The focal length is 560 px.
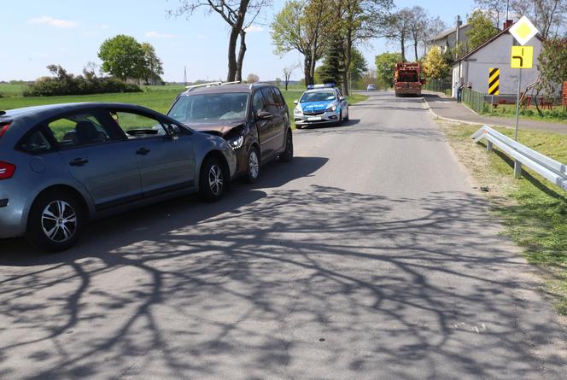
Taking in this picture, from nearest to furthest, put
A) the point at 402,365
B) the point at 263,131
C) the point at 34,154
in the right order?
the point at 402,365 < the point at 34,154 < the point at 263,131

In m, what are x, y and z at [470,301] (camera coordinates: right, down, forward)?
(1.52, 0.91, 4.55)

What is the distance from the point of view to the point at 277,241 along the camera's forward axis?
631 centimetres

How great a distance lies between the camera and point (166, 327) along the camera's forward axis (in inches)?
161

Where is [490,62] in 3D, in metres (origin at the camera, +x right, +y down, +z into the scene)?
(20.68, -12.71, 55.59)

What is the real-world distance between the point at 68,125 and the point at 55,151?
45cm

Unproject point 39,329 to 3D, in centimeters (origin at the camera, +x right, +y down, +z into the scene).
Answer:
(-181, 103, 413)

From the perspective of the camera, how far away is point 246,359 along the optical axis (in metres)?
3.61

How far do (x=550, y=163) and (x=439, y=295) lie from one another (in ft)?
15.4

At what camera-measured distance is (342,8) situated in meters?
53.7

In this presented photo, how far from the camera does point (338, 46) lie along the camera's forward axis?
70.8 meters

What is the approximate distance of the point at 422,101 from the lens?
5191 cm

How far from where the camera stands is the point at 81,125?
6688 millimetres

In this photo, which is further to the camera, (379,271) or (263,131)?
(263,131)

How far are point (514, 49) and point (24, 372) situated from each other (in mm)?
13583

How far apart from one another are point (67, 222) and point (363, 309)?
3.60 m

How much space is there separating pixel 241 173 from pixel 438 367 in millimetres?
6572

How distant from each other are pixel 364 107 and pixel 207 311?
39.4m

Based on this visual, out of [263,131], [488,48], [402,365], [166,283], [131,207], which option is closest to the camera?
[402,365]

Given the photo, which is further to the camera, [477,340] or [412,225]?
[412,225]

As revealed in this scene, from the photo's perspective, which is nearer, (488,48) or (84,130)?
(84,130)

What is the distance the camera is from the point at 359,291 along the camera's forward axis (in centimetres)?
475

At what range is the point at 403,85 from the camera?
2344 inches
